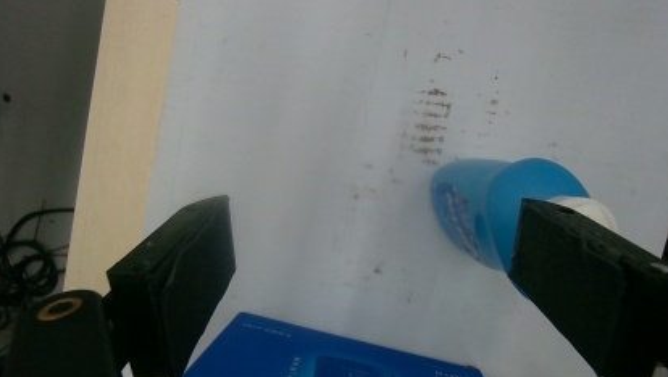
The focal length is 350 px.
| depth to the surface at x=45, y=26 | 41.0 inches |
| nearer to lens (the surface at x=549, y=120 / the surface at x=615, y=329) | the surface at x=615, y=329 |
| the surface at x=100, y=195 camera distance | 14.6 inches |
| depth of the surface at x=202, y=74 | 13.8 inches |
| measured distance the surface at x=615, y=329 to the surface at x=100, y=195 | 16.9 inches |
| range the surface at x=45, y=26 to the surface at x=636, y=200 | 56.4 inches |
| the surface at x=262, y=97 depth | 13.6 inches |
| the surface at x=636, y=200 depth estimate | 12.7 inches |
